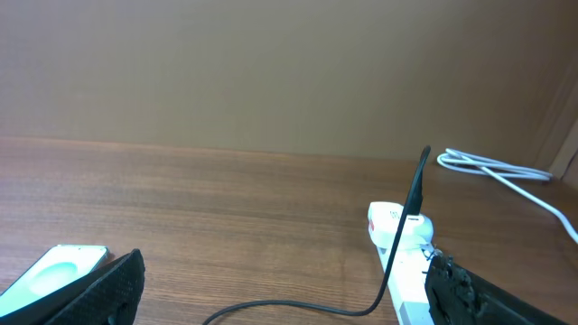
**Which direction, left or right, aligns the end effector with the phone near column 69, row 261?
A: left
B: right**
A

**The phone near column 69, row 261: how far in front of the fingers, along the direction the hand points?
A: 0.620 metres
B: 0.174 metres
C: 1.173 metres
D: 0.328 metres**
B

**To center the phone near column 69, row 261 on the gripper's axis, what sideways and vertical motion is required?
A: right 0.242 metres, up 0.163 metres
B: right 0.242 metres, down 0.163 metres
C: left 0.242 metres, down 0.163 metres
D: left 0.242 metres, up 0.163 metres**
C

